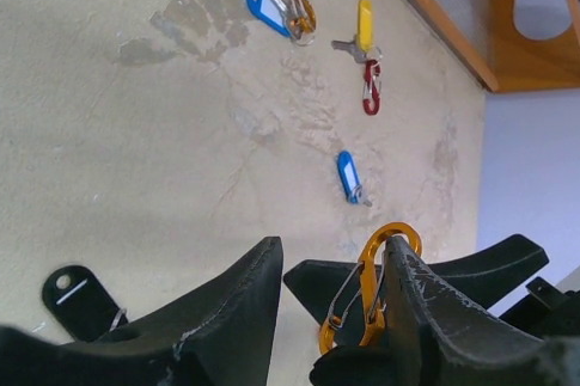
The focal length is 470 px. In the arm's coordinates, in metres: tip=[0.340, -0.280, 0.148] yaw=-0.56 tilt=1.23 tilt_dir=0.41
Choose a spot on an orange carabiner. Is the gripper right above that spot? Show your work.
Orange carabiner: pixel (303, 23)
Where the gripper would land: (96, 228)
Offset right in the picture ~ 0.137 m
Offset up in the picture ~ 0.140 m
Picture right, in the arm's axes = (cos(yaw), sin(yaw)) = (cos(-0.56), sin(-0.56)) = (0.847, -0.531)
Picture up, in the arm's axes = (-sin(yaw), cos(yaw)) = (0.531, 0.847)
Move = offset right * picture right + offset up * picture up = 0.137 * (0.847, -0.531) + 0.140 * (0.531, 0.847) = (0.190, 0.046) m
Target = tip + move = (0.340, -0.280) + (0.190, 0.046) = (0.530, -0.234) m
Length of the move = sqrt(0.190**2 + 0.046**2) = 0.195 m
Lined up (within 0.02 m)? 0.195 >= 0.02, so no
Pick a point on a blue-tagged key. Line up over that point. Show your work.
Blue-tagged key: pixel (346, 166)
Where the gripper would land: (96, 228)
Offset right in the picture ~ 0.205 m
Offset up in the picture ~ 0.040 m
Picture right, in the arm's axes = (cos(yaw), sin(yaw)) = (cos(-0.56), sin(-0.56)) = (0.847, -0.531)
Picture up, in the arm's axes = (-sin(yaw), cos(yaw)) = (0.531, 0.847)
Move = offset right * picture right + offset up * picture up = 0.205 * (0.847, -0.531) + 0.040 * (0.531, 0.847) = (0.195, -0.075) m
Target = tip + move = (0.340, -0.280) + (0.195, -0.075) = (0.535, -0.355) m
Length of the move = sqrt(0.195**2 + (-0.075)**2) = 0.209 m
Lined up already (within 0.02 m)? 0.209 >= 0.02, so no
